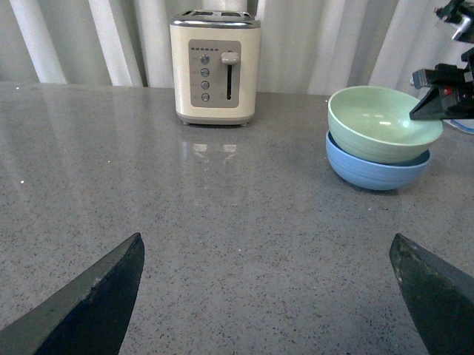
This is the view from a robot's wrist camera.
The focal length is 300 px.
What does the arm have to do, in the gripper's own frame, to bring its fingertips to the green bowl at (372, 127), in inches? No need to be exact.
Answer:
Shift 8 in to the right, 3 in down and 14 in forward.
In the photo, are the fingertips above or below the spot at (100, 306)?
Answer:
In the photo, the fingertips are above the spot at (100, 306).
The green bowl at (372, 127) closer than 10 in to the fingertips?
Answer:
no
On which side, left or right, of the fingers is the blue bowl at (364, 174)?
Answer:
Right, that's it.
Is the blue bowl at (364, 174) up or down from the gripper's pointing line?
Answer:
To aim directly at the blue bowl at (364, 174), the end effector must shift, in its own frame, down.
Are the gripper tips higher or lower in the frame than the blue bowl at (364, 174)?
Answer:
In the frame, the gripper tips appear lower than the blue bowl at (364, 174).
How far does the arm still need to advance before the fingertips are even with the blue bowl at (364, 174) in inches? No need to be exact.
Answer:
I'd say 10 in.
